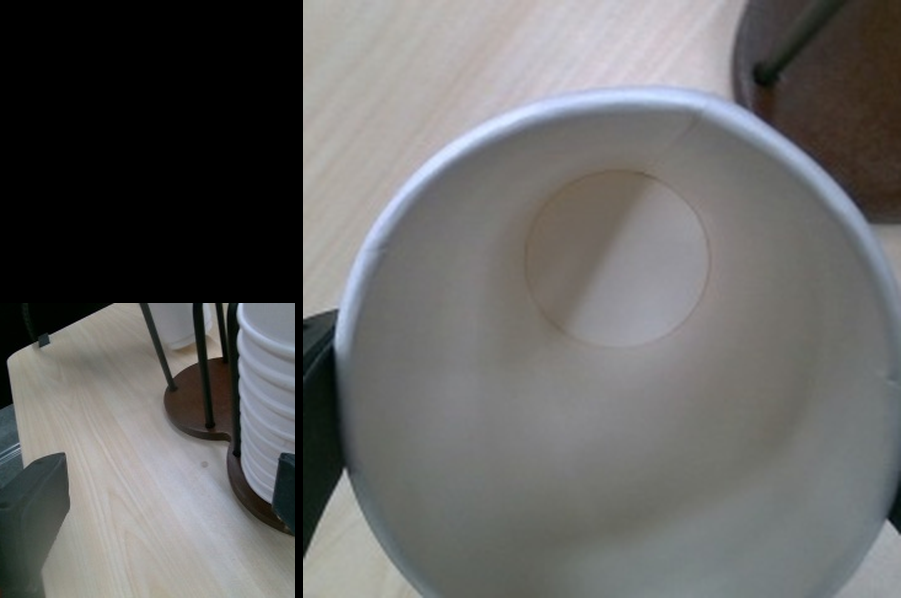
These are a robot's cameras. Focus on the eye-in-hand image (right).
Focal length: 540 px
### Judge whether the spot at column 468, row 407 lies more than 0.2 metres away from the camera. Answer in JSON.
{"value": false}

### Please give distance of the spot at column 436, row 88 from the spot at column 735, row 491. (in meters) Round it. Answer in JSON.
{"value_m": 0.17}

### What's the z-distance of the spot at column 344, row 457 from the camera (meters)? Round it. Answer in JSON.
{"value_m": 0.08}

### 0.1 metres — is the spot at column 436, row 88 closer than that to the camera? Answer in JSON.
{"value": false}

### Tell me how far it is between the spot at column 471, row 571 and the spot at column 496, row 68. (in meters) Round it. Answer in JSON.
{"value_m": 0.17}

